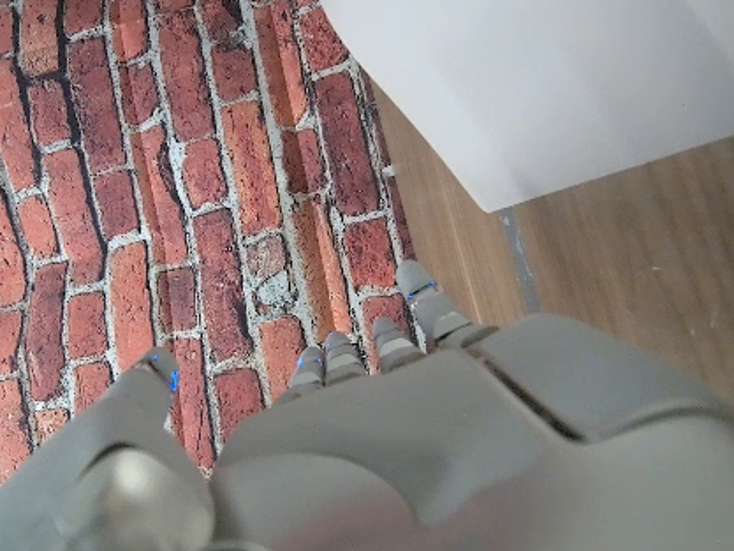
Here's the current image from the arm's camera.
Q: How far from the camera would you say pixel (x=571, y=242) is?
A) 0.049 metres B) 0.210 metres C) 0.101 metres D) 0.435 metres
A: B
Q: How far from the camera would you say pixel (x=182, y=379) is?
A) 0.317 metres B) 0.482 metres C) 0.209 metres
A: B
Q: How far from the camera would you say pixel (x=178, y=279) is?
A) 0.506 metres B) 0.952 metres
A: A
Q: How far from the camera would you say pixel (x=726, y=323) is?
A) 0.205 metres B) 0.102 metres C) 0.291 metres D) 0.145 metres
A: D
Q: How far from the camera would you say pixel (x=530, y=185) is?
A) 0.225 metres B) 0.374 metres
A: A
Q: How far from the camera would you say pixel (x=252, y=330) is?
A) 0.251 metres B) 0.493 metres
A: B
